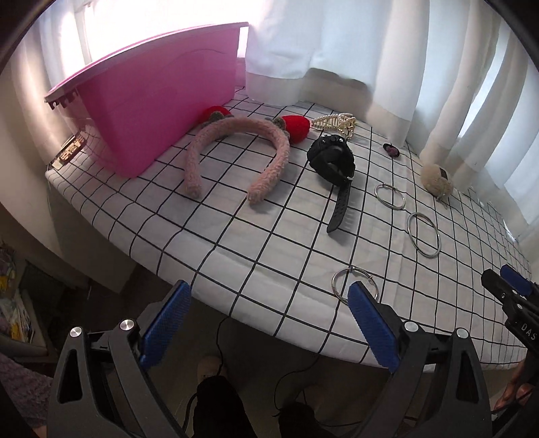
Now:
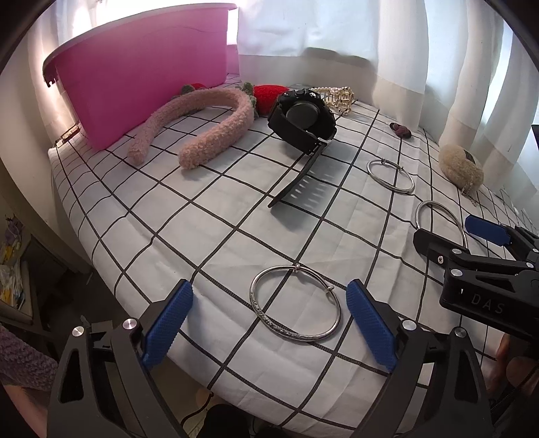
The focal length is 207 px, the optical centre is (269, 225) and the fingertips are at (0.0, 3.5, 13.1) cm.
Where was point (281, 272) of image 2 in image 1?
[344, 272]
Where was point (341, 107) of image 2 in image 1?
[346, 132]
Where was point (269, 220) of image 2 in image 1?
[329, 241]
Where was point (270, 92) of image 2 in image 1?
[297, 125]
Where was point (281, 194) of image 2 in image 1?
[334, 223]
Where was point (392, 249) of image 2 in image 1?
[396, 249]
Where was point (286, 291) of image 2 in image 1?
[348, 282]
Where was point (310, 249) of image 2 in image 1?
[355, 256]
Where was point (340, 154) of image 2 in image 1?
[356, 182]
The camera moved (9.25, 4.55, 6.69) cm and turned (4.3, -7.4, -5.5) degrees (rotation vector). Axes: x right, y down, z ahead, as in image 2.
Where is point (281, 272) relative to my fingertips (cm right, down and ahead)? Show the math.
Same point in image 1: (344, 272)
Lens distortion: too large to triangulate
Estimated depth ≈ 12.3 cm
Right of the camera = (x - centre x) * depth / focal length = (281 - 269) * 12.3 / 207 = 0.7 cm
Down from the camera = (y - centre y) * depth / focal length = (272 - 225) * 12.3 / 207 = 2.8 cm
Offset = (right, down, depth) - fingertips = (0.7, 2.8, 12.3) - (0.0, 3.5, 13.1) = (0.7, -0.7, -0.8) cm
Is that point where the fingertips would close? yes
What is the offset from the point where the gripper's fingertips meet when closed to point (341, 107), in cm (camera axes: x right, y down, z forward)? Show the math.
Same point in image 1: (346, 132)
Lens distortion: too large to triangulate
Estimated depth ≈ 25.5 cm
Right of the camera ≈ 10.5 cm
Down from the camera ≈ -17.3 cm
Offset = (right, down, depth) - fingertips = (10.5, -17.3, 25.5) - (0.0, 3.5, 13.1) = (10.5, -20.8, 12.4) cm
Is that point where the fingertips would close? no
